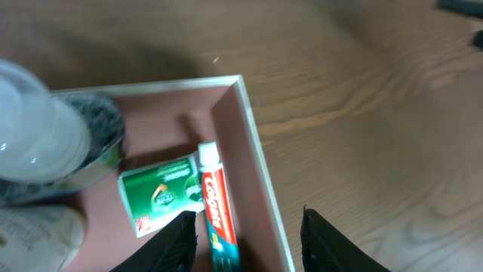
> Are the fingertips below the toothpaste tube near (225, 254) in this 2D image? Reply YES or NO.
NO
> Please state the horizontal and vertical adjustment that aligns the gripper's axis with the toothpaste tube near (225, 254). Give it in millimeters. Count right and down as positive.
[-16, 121]
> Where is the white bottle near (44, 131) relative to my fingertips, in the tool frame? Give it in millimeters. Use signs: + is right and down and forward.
[-75, -33, 13]
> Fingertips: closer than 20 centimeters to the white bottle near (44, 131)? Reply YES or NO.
YES
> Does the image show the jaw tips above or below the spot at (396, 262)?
above
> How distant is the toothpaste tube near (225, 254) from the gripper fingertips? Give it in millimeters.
147
